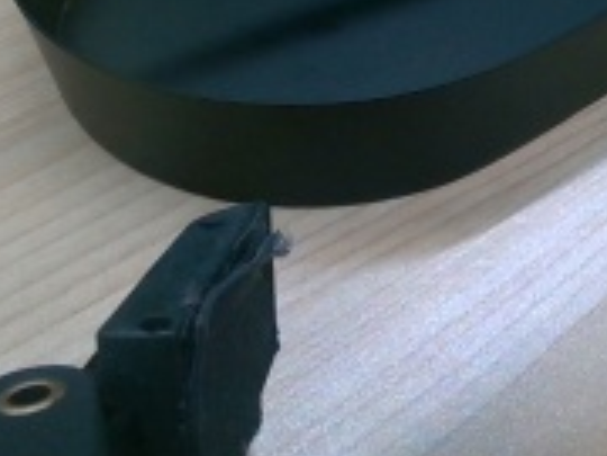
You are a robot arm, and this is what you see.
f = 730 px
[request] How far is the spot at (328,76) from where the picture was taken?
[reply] Somewhere near 7.4 in.
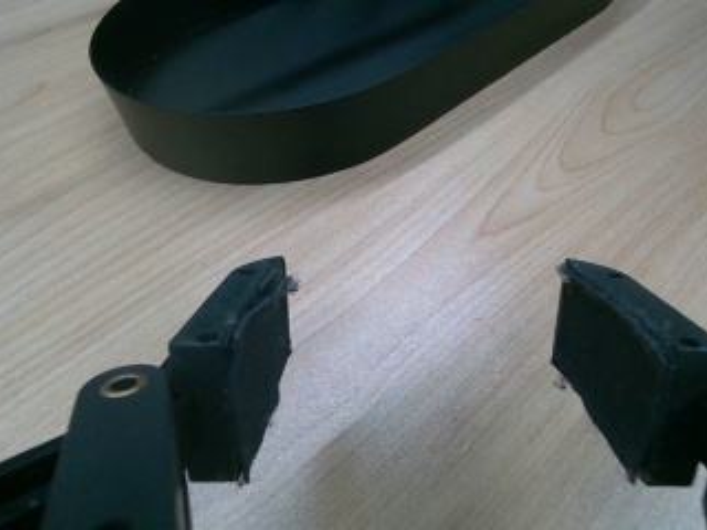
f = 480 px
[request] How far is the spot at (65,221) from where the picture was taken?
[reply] Somewhere near 7.0 in.
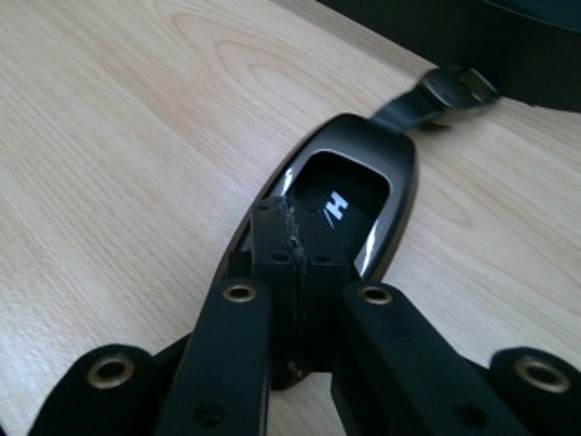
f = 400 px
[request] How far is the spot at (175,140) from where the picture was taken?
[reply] Somewhere near 5.6 in.
